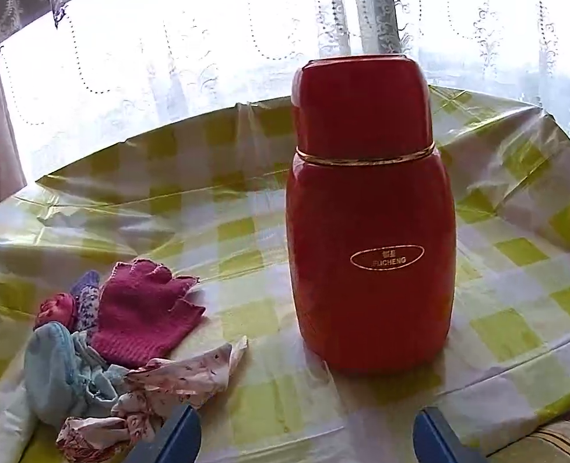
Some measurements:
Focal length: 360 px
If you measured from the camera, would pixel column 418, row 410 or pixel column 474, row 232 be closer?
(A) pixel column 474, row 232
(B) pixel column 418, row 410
(B) pixel column 418, row 410
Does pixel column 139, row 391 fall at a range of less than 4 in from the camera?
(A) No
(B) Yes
(A) No
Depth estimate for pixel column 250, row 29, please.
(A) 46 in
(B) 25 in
(B) 25 in
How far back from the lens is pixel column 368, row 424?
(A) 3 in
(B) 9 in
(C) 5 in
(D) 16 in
(B) 9 in
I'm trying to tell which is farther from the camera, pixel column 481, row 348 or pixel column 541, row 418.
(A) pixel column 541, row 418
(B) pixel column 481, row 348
(B) pixel column 481, row 348
